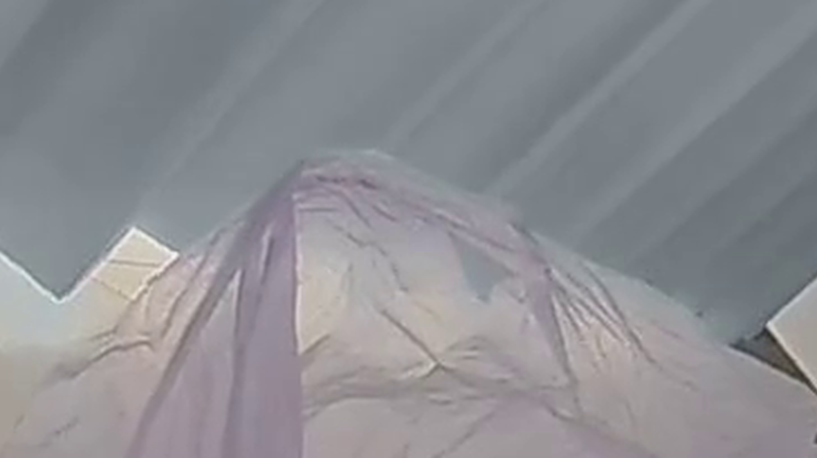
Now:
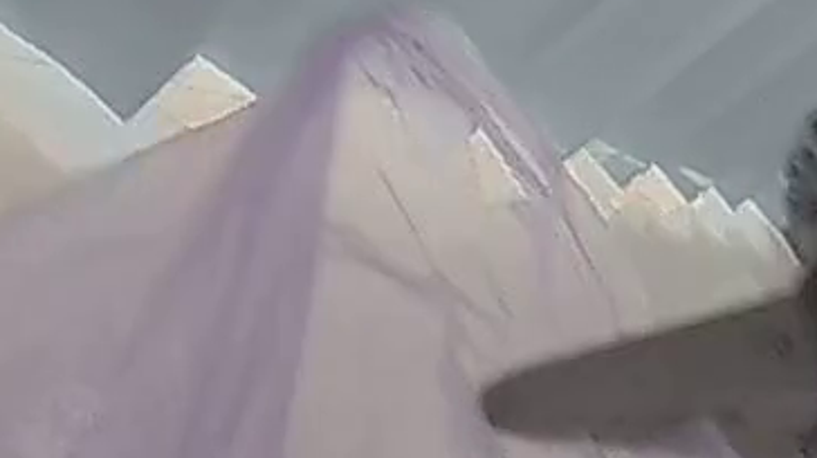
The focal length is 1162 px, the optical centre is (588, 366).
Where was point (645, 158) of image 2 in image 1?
[603, 288]
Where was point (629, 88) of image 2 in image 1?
[568, 226]
